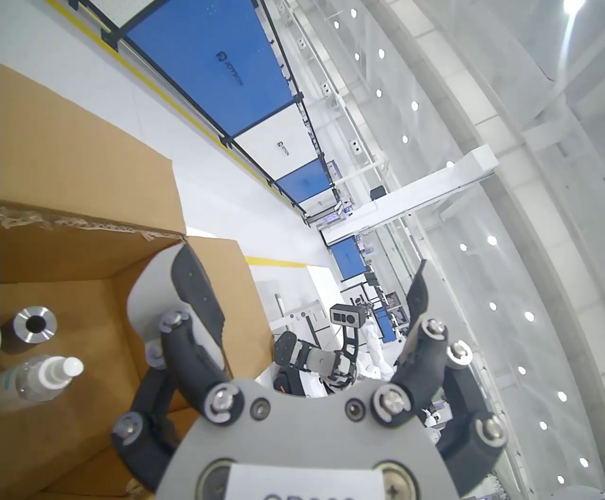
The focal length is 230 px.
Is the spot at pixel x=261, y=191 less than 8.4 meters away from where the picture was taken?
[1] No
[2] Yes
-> 2
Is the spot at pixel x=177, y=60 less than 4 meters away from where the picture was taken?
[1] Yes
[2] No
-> 1
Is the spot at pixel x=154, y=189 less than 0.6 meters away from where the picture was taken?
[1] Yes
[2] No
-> 1
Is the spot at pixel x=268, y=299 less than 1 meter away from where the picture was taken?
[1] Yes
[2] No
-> 2
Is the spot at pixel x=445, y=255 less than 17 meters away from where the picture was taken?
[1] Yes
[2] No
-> 1
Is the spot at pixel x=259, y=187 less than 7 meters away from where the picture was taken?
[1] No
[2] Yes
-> 2
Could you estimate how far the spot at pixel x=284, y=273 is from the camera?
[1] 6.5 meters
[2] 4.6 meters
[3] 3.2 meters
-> 3
